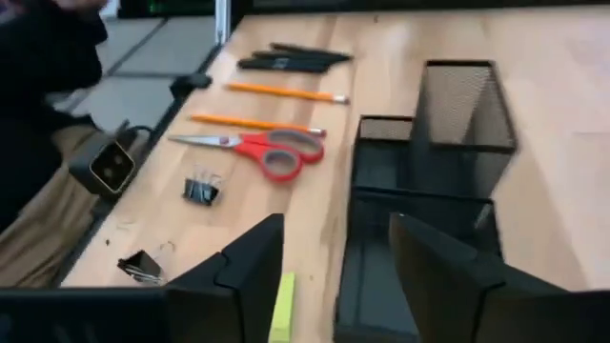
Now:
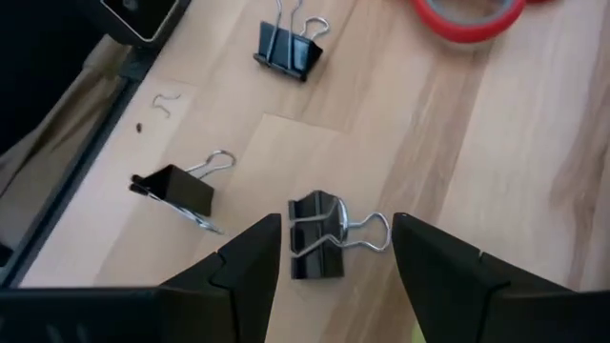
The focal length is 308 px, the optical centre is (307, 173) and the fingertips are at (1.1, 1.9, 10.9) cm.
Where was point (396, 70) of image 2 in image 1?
[255, 196]
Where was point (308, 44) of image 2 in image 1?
[211, 187]
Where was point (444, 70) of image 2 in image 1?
[275, 194]
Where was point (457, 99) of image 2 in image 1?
[281, 206]
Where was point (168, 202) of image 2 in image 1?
[141, 269]
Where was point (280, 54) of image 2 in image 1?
[196, 193]
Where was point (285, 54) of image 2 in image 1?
[199, 193]
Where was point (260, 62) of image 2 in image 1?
[185, 198]
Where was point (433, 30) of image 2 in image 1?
[268, 177]
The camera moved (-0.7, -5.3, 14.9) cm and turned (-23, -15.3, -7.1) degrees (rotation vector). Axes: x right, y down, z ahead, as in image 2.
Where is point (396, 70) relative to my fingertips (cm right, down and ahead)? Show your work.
Same point in image 1: (255, 196)
Lens distortion: small
Without the rotation = (255, 196) rotated by (23, 15.3, 7.1) degrees = (344, 67)
Disparity in x = 344 - 396 = -52 px
Pixels from centre = 344 - 307 = 37 px
Depth = (focal length × move right - pixels from centre × move ahead) / disparity = (308 × (-0.7) - 37 × 14.9) / (-52) = (-215.6 - 551.3) / (-52) = -766.9 / (-52) = 14.7 cm
Right of the camera = (x - centre x) × depth / focal length = (396 - 307) × 14.7 / 308 = 4.2 cm
Down from the camera = (y - centre y) × depth / focal length = (70 - 173) × 14.7 / 308 = -4.9 cm
From the fingertips = (right, down, depth) - fingertips = (4.2, -4.9, 14.7) - (1.1, 1.9, 10.9) = (3.1, -6.8, 3.8) cm
Between the fingers? no
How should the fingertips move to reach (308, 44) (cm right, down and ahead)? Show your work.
Same point in image 1: (211, 187)
Lens distortion: small
Without the rotation = (211, 187) rotated by (23, 15.3, 7.1) degrees = (300, 53)
Disparity in y = 53 - 44 = 9 px, too small to triangulate
Estimated depth ≈ 14.8 cm
Right of the camera = (x - centre x) × depth / focal length = (308 - 307) × 14.8 / 308 = 0.0 cm
Down from the camera = (y - centre y) × depth / focal length = (44 - 173) × 14.8 / 308 = -6.2 cm
From the fingertips = (right, down, depth) - fingertips = (0.0, -6.2, 14.8) - (1.1, 1.9, 10.9) = (-1.1, -8.1, 3.9) cm
Between the fingers? no
